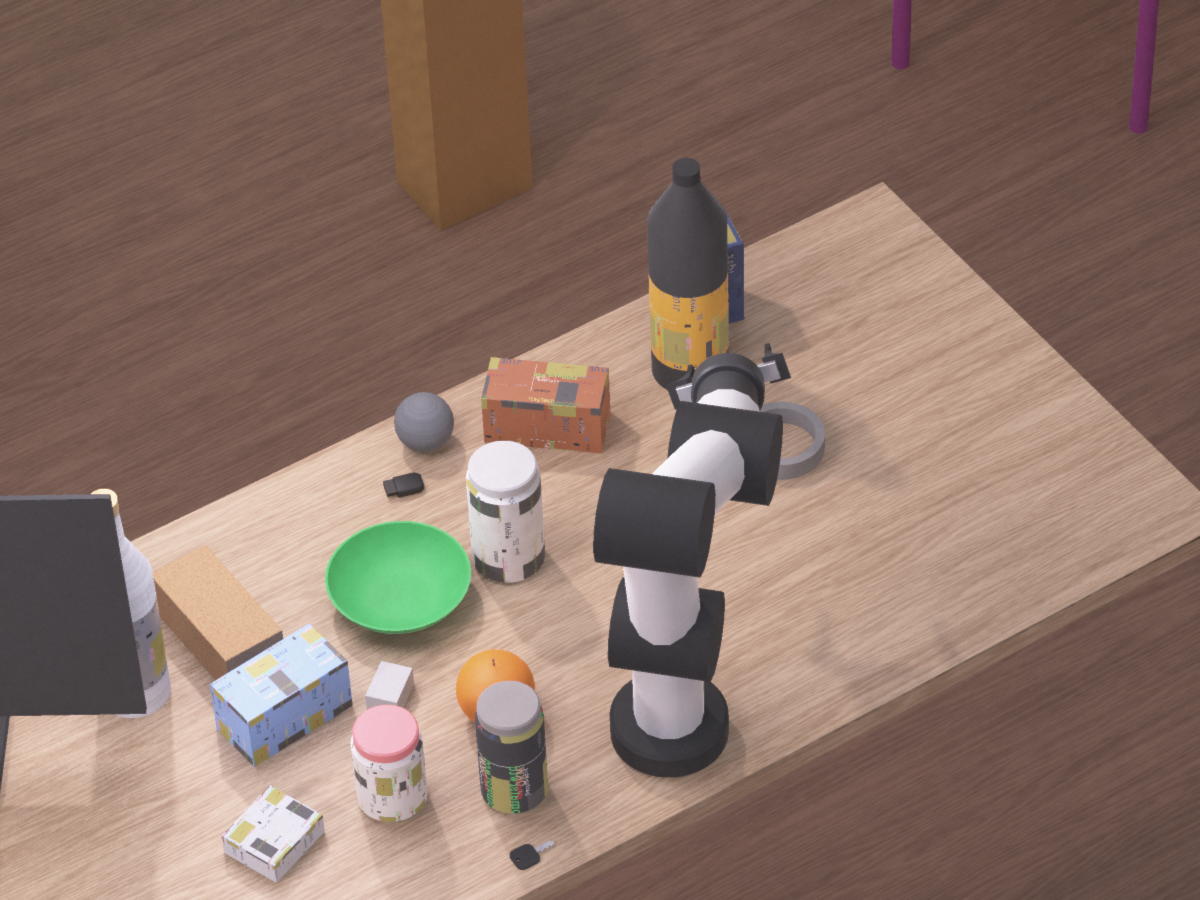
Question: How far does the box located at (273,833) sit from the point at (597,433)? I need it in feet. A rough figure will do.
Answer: 2 ft

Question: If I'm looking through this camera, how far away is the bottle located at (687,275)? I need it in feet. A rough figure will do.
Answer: 15 ft

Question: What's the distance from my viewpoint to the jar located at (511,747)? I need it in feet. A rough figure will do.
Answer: 14 ft

